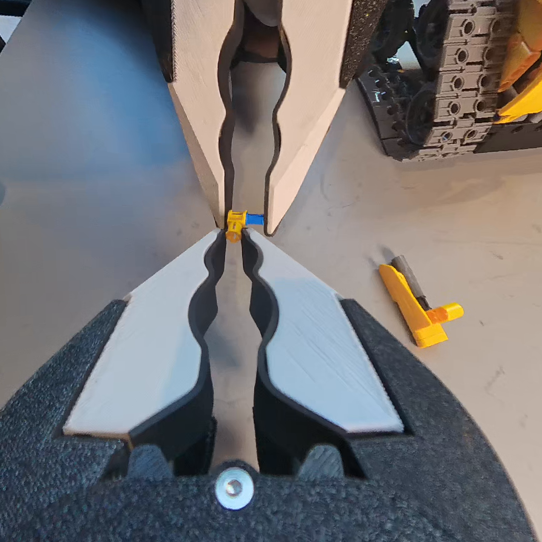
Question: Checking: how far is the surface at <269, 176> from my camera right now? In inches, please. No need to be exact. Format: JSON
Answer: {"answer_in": 6}

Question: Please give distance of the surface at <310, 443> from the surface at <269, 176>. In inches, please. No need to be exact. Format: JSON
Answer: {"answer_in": 4}

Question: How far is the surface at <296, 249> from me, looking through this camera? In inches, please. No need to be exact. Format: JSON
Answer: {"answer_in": 8}

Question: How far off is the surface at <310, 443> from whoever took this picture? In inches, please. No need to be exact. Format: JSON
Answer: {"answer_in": 3}

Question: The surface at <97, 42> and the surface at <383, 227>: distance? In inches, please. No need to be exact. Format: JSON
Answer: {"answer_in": 9}

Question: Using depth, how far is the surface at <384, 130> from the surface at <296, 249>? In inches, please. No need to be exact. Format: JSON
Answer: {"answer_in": 4}

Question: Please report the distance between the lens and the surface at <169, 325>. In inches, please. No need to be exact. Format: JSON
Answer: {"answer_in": 3}

